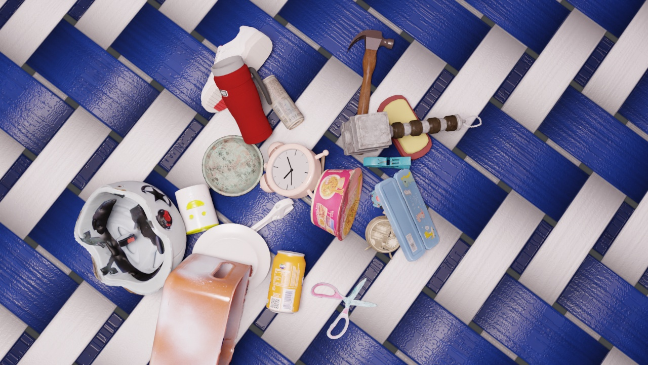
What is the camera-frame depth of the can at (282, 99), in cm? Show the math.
Edge pixels: (263, 78), (297, 126)
Actual size parallel to the image plane ≈ 14.8 cm
Size in the image = √((297 − 263)² + (126 − 78)²) = 59 px
Focal length ≈ 460 px
Depth = focal length × actual size ÷ size in the image = 460 × 14.8 ÷ 59 = 115.4 cm
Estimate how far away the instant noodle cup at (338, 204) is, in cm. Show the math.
Edge pixels: (340, 169), (340, 240)
Actual size parallel to the image plane ≈ 16.9 cm
Size in the image = 240 − 169 = 71 px
Depth = focal length × actual size ÷ size in the image = 460 × 16.9 ÷ 71 = 109.5 cm
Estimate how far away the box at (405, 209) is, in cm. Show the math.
Edge pixels: (380, 181), (423, 255)
Actual size parallel to the image plane ≈ 20.7 cm
Size in the image = √((423 − 380)² + (255 − 181)²) = 86 px
Depth = focal length × actual size ÷ size in the image = 460 × 20.7 ÷ 86 = 110.7 cm
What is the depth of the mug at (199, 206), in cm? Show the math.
Edge pixels: (190, 186), (203, 231)
Actual size parallel to the image plane ≈ 11.5 cm
Size in the image = √((203 − 190)² + (231 − 186)²) = 47 px
Depth = focal length × actual size ÷ size in the image = 460 × 11.5 ÷ 47 = 112.6 cm
